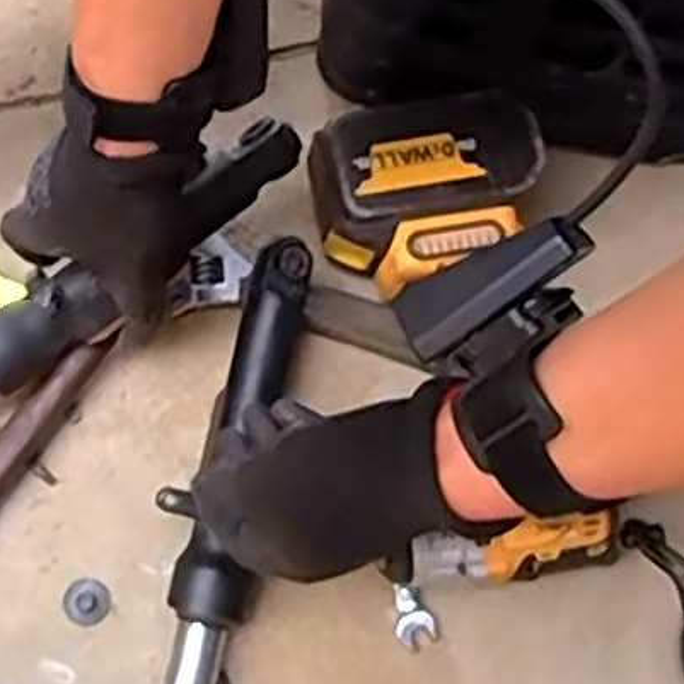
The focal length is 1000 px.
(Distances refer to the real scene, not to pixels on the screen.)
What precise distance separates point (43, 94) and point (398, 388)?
0.954 feet

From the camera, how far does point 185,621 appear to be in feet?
1.73

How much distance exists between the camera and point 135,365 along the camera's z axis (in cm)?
58.0

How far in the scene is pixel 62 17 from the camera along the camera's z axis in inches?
24.87

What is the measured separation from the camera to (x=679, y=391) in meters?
0.30

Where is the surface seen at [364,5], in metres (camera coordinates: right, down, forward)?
(0.010, -0.187, 0.559)

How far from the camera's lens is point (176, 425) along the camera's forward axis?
0.58 metres

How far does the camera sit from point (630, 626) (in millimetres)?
585

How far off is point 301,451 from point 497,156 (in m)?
0.25

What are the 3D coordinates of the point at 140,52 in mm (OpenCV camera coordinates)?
(-77, -111, 370)

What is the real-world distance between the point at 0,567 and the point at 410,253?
0.944 feet

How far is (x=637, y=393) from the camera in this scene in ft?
1.03

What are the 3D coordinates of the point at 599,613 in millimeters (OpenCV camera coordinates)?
(137, 148, 584)

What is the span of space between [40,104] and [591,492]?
1.425ft

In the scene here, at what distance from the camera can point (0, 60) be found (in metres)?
0.62

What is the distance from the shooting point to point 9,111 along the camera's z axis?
0.61 metres
